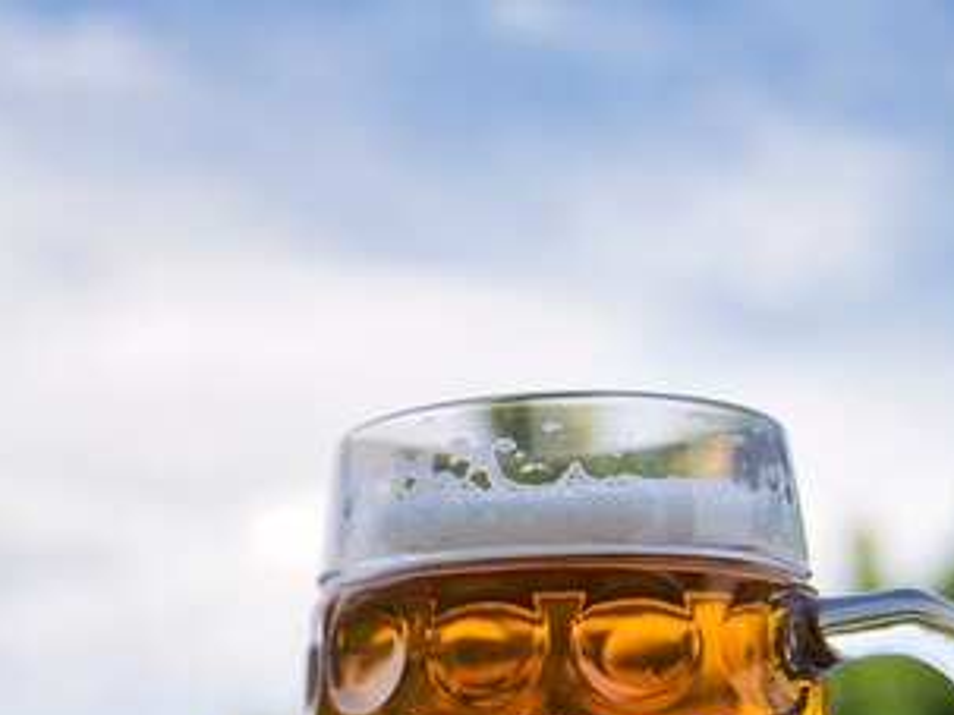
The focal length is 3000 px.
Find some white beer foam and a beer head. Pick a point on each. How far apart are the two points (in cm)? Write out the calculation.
White beer foam: pixel (562, 518), depth ≈ 56.3 cm
Beer head: pixel (562, 483), depth ≈ 56.5 cm
Gap across the image ≈ 0.7 cm
Depth gap = 56.5 - 56.3 = 0.2 cm
Distance = √(gap across the image² + depth gap²) = √(0.7² + 0.2²) = 0.7 cm
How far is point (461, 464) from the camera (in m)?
0.575
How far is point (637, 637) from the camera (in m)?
0.552
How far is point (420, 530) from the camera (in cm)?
57.6
